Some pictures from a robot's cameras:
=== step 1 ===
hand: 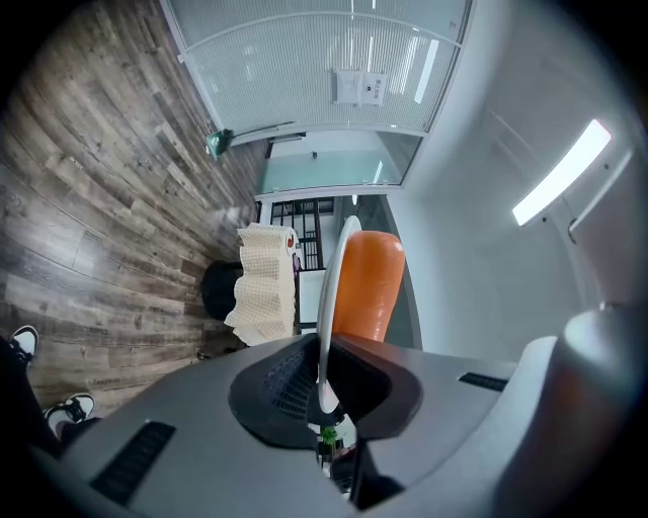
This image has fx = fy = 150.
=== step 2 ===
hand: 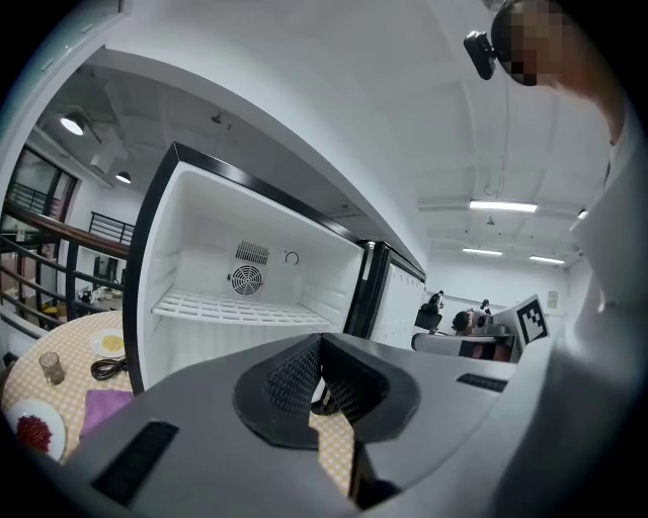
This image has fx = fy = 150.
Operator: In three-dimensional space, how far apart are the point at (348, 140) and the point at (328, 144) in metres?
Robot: 0.33
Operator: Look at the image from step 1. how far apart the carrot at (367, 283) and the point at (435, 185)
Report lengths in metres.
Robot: 2.73
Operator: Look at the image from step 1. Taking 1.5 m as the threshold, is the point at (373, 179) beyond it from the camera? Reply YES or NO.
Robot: YES
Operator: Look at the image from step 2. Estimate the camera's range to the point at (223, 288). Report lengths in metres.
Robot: 0.31
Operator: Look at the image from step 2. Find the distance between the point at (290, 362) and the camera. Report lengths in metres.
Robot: 0.07
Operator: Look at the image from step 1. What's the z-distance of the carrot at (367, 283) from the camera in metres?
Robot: 0.10
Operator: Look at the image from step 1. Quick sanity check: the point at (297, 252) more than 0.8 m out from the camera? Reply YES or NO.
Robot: YES
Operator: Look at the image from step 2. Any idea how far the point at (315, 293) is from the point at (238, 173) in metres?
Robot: 0.35
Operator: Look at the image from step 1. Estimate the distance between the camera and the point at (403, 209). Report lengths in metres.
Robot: 2.12
